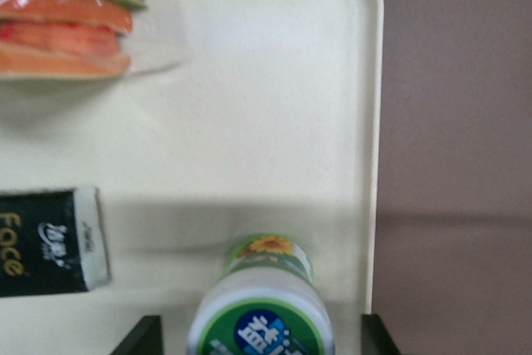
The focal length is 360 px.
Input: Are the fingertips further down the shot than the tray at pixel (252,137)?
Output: Yes.
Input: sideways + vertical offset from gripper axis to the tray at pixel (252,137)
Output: Left by 1.0 cm, then up by 8.0 cm.
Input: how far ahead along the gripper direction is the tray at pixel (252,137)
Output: About 5.4 cm.
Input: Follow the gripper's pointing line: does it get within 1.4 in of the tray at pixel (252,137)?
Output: No.
